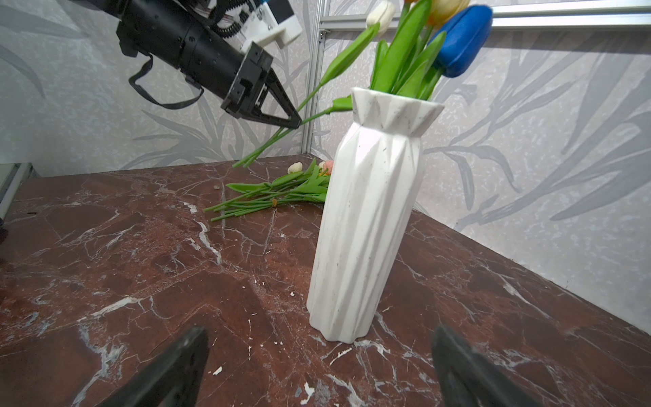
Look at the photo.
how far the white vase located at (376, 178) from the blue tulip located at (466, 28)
approx. 110 millimetres
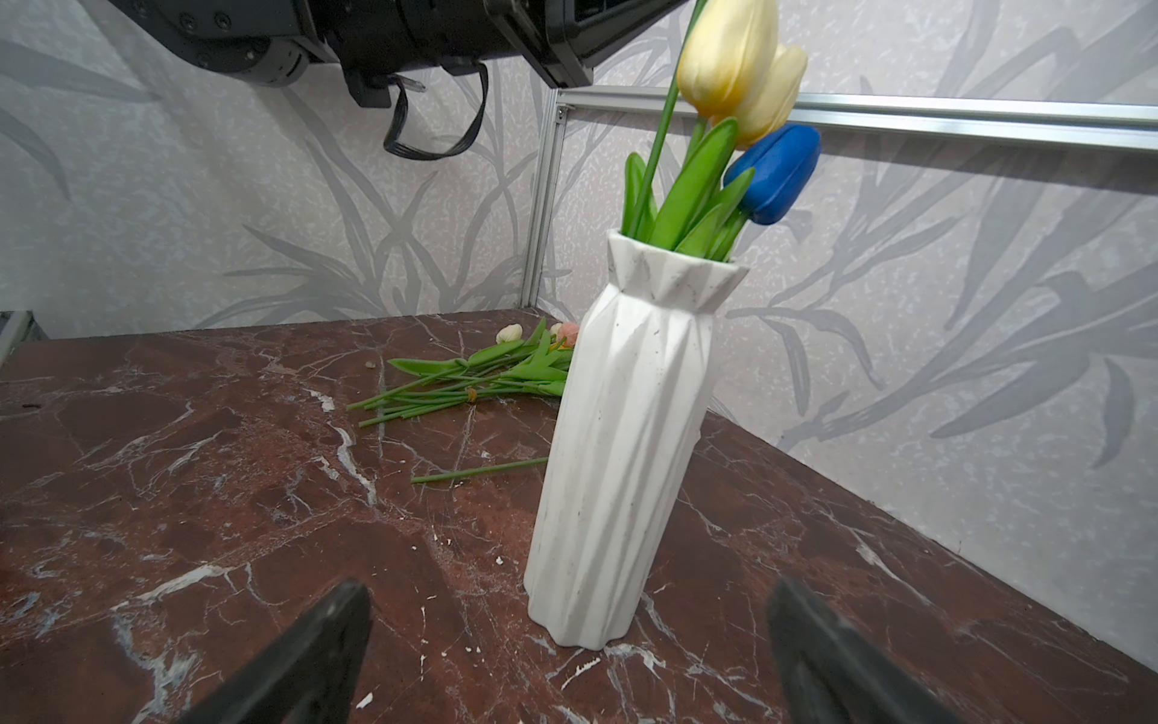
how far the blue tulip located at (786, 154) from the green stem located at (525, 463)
approx. 332 millimetres
